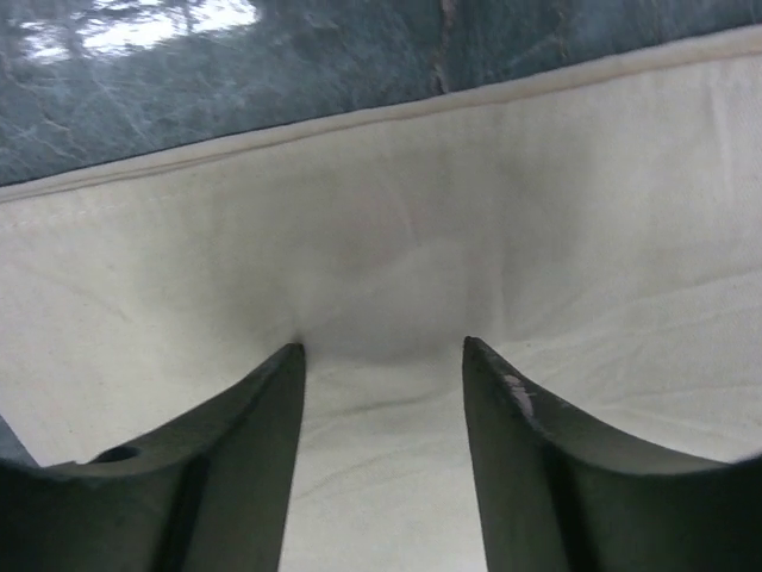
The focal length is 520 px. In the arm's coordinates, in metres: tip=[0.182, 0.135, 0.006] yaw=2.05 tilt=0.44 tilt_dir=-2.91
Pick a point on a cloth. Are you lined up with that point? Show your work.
Cloth: pixel (609, 213)
Going straight down, the gripper lands at: (379, 341)
Offset right in the picture ≈ 0.065 m
Offset up in the picture ≈ 0.037 m
Picture right, in the arm's axes = (cos(yaw), sin(yaw)) = (cos(2.05), sin(2.05)) = (-0.461, 0.887)
Picture up, in the arm's axes = (-sin(yaw), cos(yaw)) = (-0.887, -0.461)
Move = offset right × picture right + offset up × picture up = 0.065 × (-0.461, 0.887) + 0.037 × (-0.887, -0.461) = (-0.063, 0.041) m
Goal = tip + move = (0.182, 0.135) + (-0.063, 0.041) = (0.119, 0.176) m
Distance to move = √((-0.063)² + 0.041²) = 0.075 m
Lined up (within 0.02 m)? 0.075 ≥ 0.02, so no
